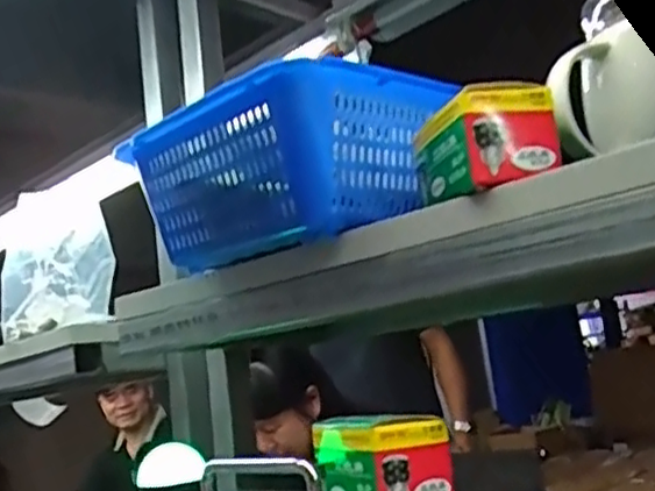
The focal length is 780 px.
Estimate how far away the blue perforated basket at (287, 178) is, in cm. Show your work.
Endpoints: (145, 185), (460, 89)
Actual span ≈ 22.4 cm
Span in pixels = √((460 - 145)² + (185 - 89)²) = 329 px
Distance = focal length × actual span / span in pixels = 780 × 22.4 / 329 = 53.1 cm
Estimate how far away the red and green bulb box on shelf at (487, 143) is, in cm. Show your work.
Endpoints: (414, 156), (555, 118)
Actual span ≈ 8.1 cm
Span in pixels = √((555 - 414)² + (156 - 118)²) = 146 px
Distance = focal length × actual span / span in pixels = 780 × 8.1 / 146 = 43.3 cm
